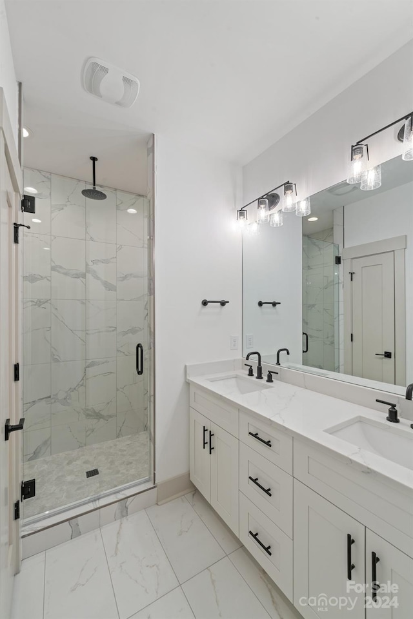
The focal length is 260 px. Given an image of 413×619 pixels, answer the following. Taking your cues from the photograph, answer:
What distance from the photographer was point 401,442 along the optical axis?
3.59ft

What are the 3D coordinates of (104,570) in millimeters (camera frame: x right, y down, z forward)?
(-540, 1383, 1378)

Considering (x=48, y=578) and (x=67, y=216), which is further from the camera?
(x=67, y=216)

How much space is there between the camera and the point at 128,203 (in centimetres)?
279

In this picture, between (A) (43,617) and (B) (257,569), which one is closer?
(A) (43,617)

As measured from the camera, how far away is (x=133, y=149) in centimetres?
206

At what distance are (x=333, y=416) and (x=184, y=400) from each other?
1.09 m

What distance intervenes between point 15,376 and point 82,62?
1.64 metres

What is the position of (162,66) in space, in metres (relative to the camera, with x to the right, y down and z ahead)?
(-0.23, -1.26, 1.35)

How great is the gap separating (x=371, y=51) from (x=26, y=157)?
241 cm

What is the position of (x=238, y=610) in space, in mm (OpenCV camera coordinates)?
(146, 1373, 1189)

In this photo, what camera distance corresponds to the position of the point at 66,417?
8.21ft

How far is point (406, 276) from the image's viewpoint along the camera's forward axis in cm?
126

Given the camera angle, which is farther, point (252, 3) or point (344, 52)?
point (344, 52)

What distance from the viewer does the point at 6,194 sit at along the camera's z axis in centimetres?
109

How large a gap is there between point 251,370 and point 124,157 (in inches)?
79.4

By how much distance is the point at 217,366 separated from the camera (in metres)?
2.12

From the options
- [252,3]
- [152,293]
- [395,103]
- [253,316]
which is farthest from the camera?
[253,316]

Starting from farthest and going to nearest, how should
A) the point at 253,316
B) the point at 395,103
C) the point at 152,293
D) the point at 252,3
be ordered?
1. the point at 253,316
2. the point at 152,293
3. the point at 395,103
4. the point at 252,3

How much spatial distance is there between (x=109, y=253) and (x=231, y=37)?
2.00 metres

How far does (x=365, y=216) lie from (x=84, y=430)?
9.61 feet

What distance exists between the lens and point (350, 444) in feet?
3.19

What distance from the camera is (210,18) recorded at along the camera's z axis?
1132 mm
